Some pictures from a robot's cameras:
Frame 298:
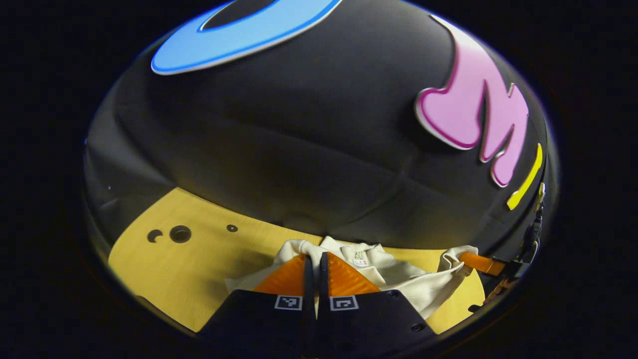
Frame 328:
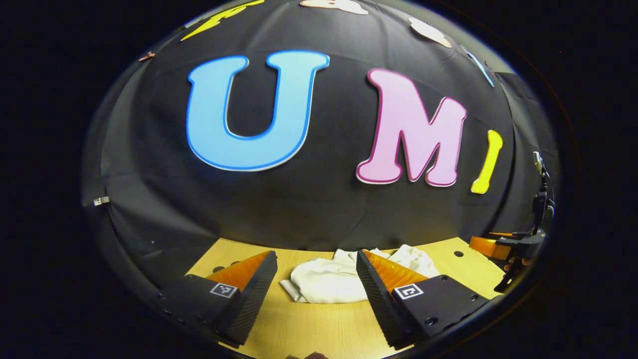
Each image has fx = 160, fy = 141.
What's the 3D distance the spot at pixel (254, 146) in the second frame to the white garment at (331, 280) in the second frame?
Going straight from the spot at pixel (254, 146) in the second frame to the white garment at (331, 280) in the second frame covers 39.7 cm.
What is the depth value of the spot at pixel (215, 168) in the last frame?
The camera is separated from the spot at pixel (215, 168) in the last frame by 31.9 cm.
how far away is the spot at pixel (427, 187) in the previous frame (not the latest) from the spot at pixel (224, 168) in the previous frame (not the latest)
A straight line from the spot at pixel (224, 168) in the previous frame (not the latest) to the spot at pixel (427, 187) in the previous frame (not the latest) would be 29.5 cm long.
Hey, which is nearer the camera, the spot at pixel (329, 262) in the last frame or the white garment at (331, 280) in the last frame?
In the comparison between the spot at pixel (329, 262) in the last frame and the white garment at (331, 280) in the last frame, the closer to the camera is the white garment at (331, 280) in the last frame.
